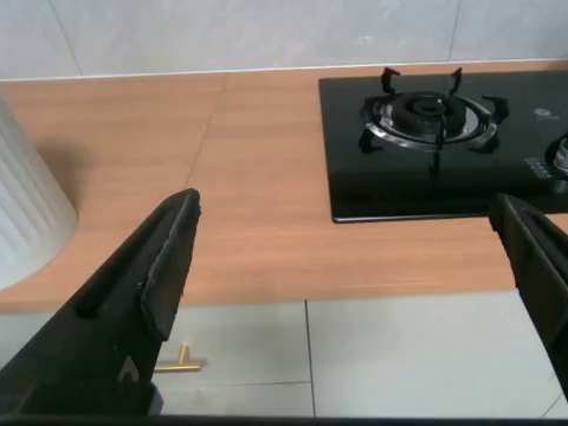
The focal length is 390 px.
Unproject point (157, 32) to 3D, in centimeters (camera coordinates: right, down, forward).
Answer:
(-25.5, -36.8, 80.8)

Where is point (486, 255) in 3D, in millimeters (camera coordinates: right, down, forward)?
(211, 44, 385)

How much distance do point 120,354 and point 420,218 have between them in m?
0.395

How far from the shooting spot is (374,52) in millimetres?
824

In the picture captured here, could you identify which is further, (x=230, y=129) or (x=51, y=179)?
(x=230, y=129)

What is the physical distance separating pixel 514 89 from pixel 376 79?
0.775 feet

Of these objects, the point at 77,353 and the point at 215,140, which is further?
the point at 215,140

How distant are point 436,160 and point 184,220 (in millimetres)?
458

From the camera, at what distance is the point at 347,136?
1.806ft

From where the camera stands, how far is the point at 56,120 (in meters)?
0.659

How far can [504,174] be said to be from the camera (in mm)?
471

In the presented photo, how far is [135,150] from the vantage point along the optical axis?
22.57 inches

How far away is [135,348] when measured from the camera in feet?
0.270

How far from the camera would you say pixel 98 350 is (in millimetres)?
70

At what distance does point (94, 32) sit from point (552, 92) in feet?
2.880

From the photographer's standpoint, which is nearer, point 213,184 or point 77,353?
point 77,353

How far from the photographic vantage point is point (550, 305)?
3.28 inches
